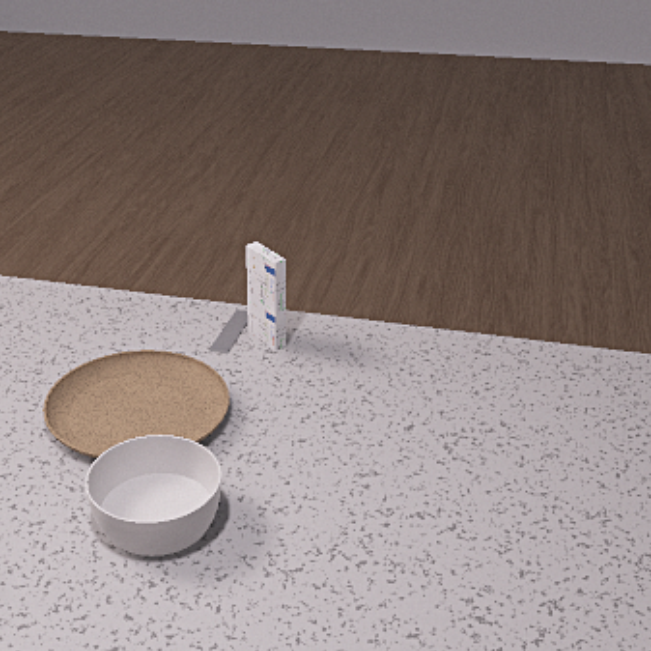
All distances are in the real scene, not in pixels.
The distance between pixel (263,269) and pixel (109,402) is 20.8 centimeters.
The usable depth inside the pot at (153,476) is 3.6 centimeters.
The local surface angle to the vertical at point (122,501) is 90 degrees.
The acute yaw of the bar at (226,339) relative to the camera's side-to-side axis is 75 degrees.
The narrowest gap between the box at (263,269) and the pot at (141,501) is 22.2 centimeters.
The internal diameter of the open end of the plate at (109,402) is 17.3 centimeters.
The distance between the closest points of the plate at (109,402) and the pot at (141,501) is 1.0 centimeters.
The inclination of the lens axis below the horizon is 31 degrees.
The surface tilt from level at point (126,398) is 0 degrees.
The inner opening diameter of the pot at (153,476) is 10.7 centimeters.
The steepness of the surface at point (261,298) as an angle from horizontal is 90 degrees.
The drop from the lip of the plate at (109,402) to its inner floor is 1.4 centimeters.
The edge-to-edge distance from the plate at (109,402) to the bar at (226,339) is 4.2 centimeters.
